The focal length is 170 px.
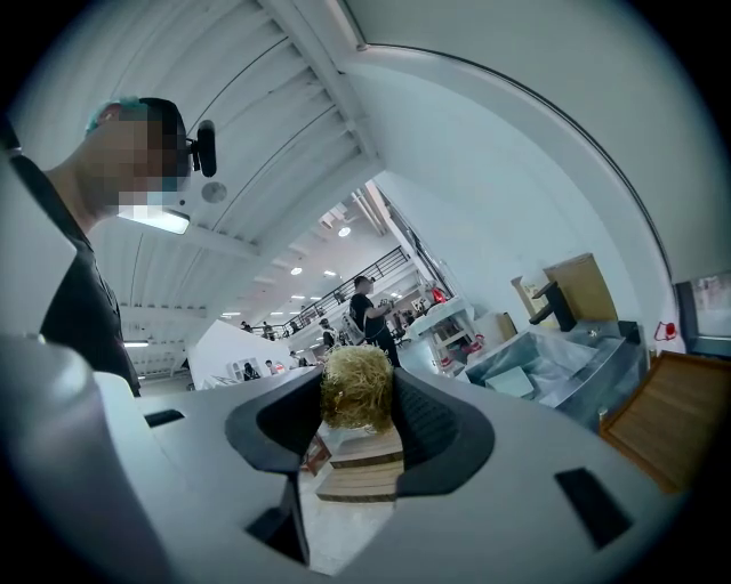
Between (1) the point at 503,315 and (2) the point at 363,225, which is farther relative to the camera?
(2) the point at 363,225

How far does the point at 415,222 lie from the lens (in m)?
2.378

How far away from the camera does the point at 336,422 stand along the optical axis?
0.086 m

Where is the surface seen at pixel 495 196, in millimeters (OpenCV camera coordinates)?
(567, -384, 581)

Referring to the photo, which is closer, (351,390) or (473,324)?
(351,390)

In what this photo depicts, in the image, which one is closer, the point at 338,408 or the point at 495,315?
the point at 338,408

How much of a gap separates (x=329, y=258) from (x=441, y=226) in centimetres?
505.7

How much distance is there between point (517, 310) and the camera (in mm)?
887

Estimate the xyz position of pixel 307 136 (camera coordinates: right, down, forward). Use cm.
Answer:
(-51.5, -141.7, 127.8)

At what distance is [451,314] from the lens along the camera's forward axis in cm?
151.2

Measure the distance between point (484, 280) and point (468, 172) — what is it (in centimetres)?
87.9

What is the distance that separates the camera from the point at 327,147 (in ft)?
4.882

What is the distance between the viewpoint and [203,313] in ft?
8.156

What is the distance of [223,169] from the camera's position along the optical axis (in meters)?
1.108

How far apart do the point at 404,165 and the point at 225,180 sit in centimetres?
165.2

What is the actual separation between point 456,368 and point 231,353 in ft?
18.777

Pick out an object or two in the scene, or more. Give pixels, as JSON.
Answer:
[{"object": "pan", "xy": [521, 381]}]

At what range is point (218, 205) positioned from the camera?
1364 millimetres
